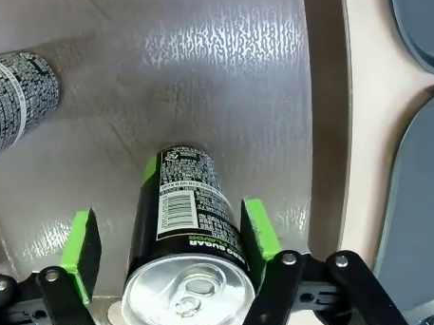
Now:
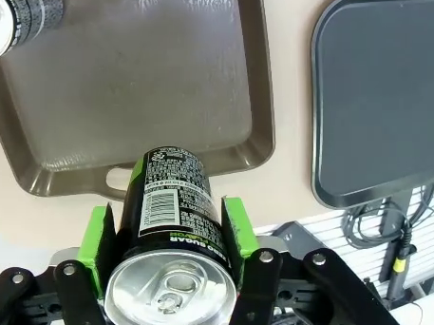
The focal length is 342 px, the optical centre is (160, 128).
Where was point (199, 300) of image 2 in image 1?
moved
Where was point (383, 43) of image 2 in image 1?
out of view
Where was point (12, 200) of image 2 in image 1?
out of view
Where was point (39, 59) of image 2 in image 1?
[25, 161]
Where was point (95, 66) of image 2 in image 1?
[103, 180]
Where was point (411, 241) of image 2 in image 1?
out of view
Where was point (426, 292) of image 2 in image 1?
out of view
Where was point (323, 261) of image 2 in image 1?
on the gripper
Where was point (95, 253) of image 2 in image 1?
on the gripper
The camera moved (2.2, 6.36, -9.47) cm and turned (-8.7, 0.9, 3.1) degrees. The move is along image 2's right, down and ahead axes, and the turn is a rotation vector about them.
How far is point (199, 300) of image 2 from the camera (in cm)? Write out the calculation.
In image 1: it moved, so can't triangulate
Depth by eye ≈ 10.5 cm
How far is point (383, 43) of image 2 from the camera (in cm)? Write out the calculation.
In image 1: out of view, so can't triangulate
Depth by eye ≈ 31.3 cm
